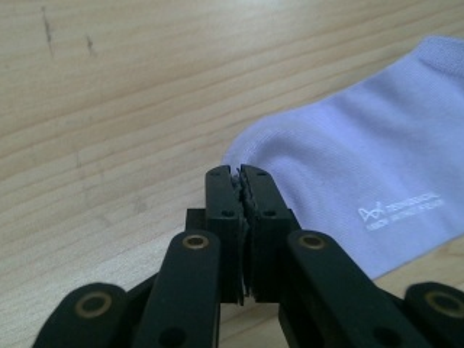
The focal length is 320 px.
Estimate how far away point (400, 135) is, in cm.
14.2
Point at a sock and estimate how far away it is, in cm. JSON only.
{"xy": [367, 145], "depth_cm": 14.1}
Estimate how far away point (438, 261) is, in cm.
13.2
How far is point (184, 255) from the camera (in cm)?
6.7
